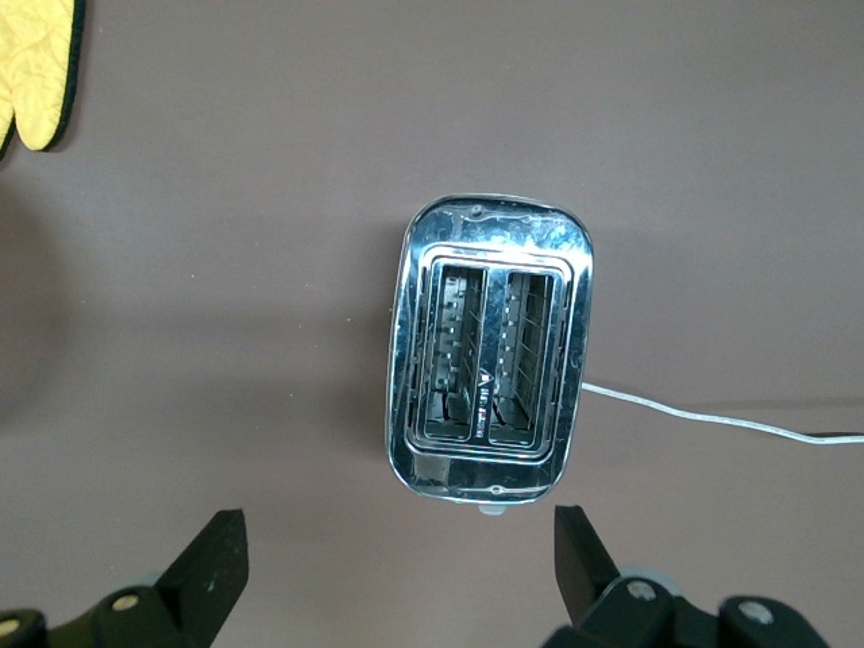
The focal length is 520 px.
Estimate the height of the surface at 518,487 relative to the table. 17.8 centimeters
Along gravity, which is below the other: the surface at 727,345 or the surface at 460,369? the surface at 727,345
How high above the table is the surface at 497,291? 17.7 centimeters
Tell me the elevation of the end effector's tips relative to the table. 42.8 centimeters
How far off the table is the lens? 58.4 centimeters
